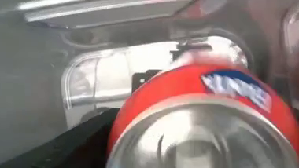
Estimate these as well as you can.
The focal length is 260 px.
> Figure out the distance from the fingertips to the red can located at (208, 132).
37 mm
